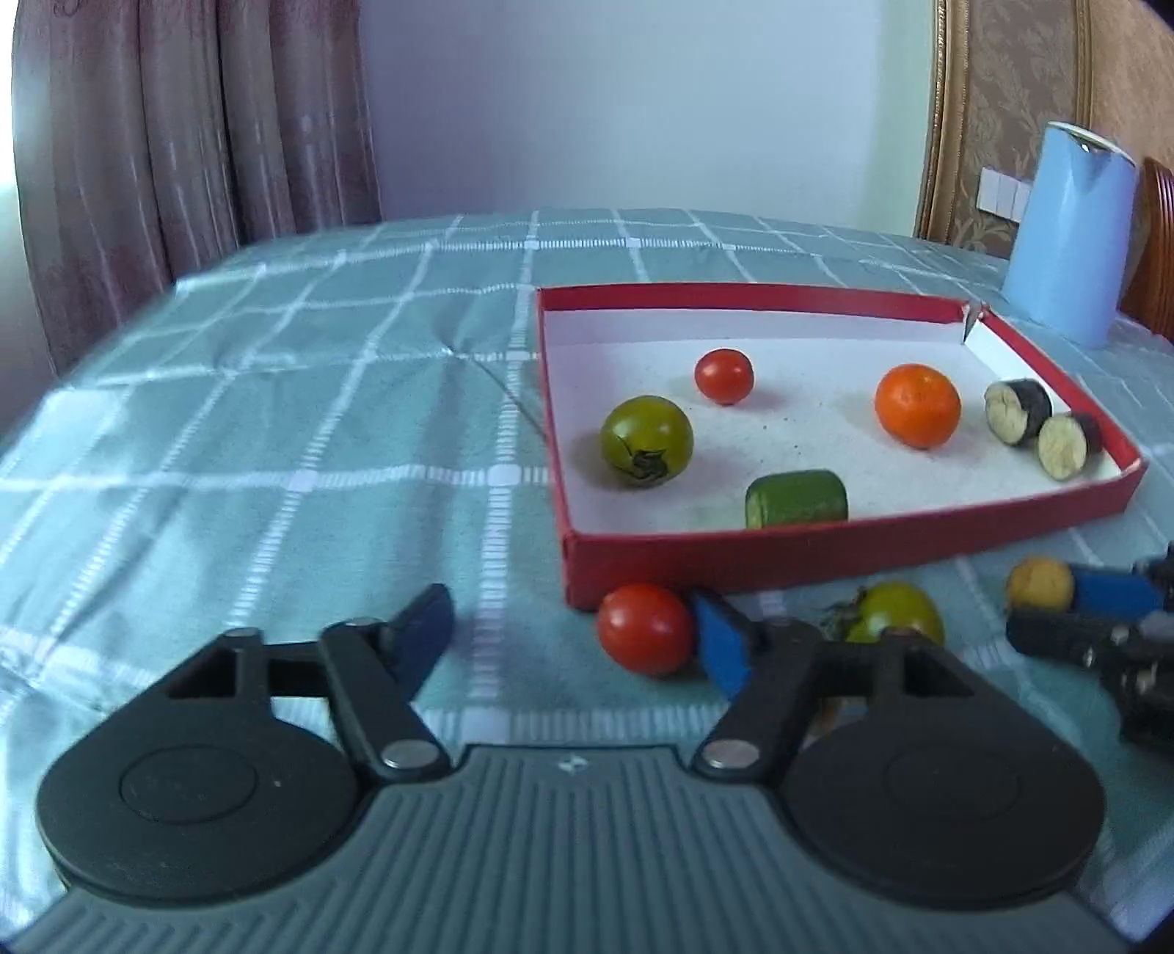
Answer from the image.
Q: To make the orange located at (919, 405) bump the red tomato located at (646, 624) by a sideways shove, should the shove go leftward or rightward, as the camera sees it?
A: leftward
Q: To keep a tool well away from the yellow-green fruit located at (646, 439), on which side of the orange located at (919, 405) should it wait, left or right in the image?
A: right
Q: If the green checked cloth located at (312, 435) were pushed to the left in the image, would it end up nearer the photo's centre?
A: no
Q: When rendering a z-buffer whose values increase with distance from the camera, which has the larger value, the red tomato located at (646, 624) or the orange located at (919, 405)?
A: the orange
